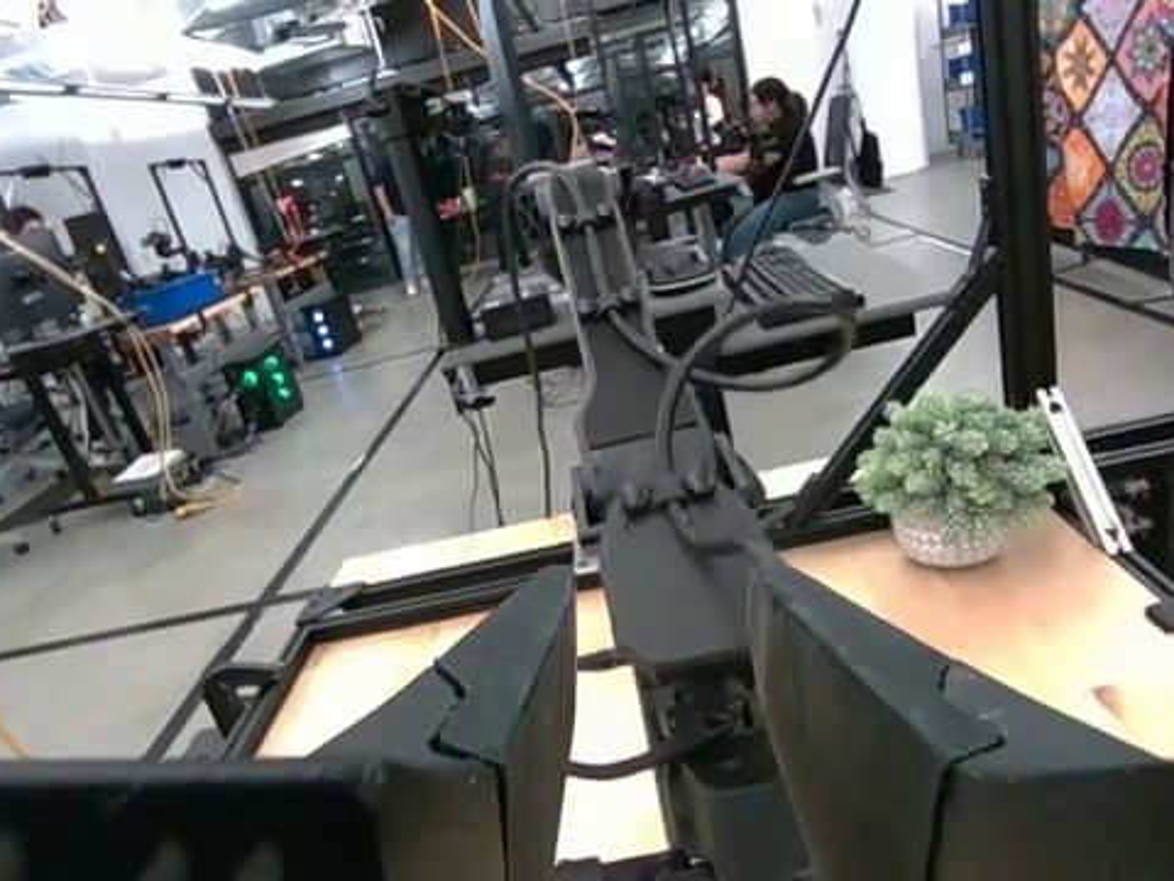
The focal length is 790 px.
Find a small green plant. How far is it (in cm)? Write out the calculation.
Pixel: (959, 468)
Edge pixels: (944, 531), (981, 396)
Size in pixels = sqrt((981 - 944)^2 + (531 - 396)^2) = 140 px
Actual size ≈ 11.3 cm
Depth = focal length * actual size / size in pixels = 790 * 11.3 / 140 = 63.8 cm
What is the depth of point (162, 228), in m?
5.003
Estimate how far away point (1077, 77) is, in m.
3.564
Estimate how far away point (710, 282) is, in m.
1.242
